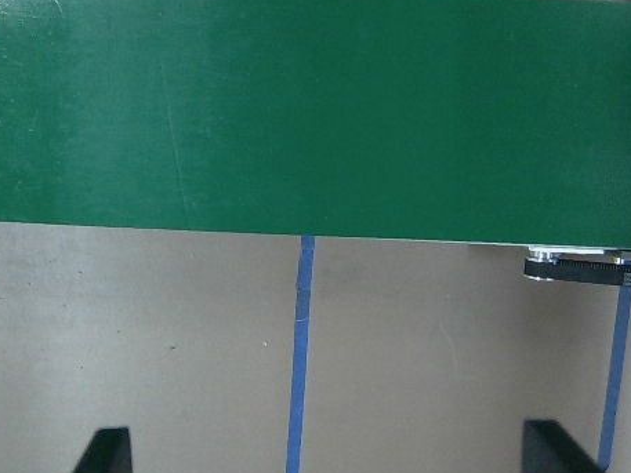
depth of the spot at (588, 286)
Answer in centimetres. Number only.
48.9
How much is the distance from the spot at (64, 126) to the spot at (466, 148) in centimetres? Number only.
23.8
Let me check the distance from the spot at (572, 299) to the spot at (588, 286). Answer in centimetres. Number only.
1.6
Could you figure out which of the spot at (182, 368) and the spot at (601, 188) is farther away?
spot at (182, 368)
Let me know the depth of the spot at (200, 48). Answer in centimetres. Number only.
36.5
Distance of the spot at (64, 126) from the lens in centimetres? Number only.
36.6
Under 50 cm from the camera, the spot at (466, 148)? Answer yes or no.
Yes.
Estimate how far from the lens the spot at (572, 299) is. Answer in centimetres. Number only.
49.0
